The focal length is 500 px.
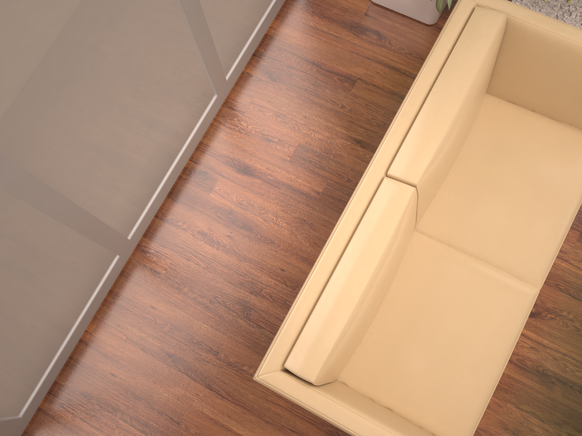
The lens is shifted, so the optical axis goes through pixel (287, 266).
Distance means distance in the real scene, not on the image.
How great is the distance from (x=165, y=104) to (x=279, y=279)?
1.02 m

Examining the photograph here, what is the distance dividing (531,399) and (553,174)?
1.07m

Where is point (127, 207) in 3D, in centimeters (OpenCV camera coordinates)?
(-78, -29, 245)

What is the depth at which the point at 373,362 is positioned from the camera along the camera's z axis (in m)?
2.12

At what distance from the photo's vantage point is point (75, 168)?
1.95 m

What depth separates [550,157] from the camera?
87.8 inches

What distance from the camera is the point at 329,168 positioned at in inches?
108

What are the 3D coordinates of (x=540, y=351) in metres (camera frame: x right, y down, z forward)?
(1.24, 0.42, 2.47)

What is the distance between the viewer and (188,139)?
2.69 meters

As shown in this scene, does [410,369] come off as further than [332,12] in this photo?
No

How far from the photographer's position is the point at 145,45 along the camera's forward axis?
1.98 m

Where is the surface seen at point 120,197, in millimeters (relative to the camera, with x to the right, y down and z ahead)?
(-780, -326, 2351)

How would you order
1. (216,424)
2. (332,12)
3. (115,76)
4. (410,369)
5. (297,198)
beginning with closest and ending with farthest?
(115,76), (410,369), (216,424), (297,198), (332,12)

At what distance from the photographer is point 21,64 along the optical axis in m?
1.50

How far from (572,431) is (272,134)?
2.14 metres

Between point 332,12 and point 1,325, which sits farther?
point 332,12

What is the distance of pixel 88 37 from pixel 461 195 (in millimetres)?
1610

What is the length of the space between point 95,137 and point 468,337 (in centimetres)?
172

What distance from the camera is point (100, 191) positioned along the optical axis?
2179 millimetres

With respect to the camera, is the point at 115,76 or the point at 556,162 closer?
the point at 115,76

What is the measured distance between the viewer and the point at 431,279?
217 centimetres

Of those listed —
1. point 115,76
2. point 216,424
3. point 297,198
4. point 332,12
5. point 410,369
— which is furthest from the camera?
point 332,12

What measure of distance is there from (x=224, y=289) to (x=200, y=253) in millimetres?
238
